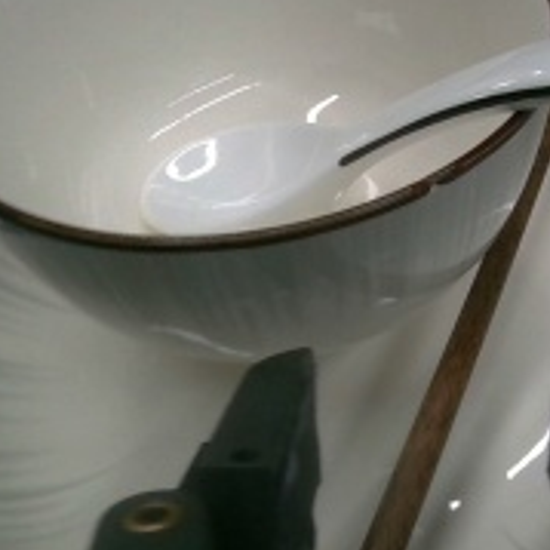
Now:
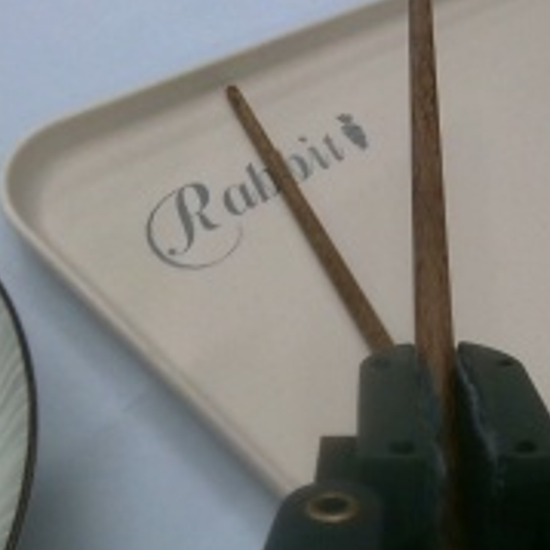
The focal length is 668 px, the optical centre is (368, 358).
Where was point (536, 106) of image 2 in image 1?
out of view
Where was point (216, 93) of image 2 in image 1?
out of view
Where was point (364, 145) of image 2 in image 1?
out of view
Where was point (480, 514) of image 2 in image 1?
on the gripper
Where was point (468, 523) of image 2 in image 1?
on the gripper
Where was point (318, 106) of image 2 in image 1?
out of view
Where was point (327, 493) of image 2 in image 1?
on the gripper
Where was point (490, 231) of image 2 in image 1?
out of view
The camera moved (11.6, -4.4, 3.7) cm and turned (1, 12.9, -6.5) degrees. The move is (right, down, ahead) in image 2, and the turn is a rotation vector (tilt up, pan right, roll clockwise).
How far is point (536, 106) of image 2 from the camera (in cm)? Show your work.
In image 1: out of view, so can't triangulate
Estimated depth ~ 29.0 cm
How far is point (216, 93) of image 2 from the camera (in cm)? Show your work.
In image 1: out of view, so can't triangulate
Estimated depth ~ 24.5 cm
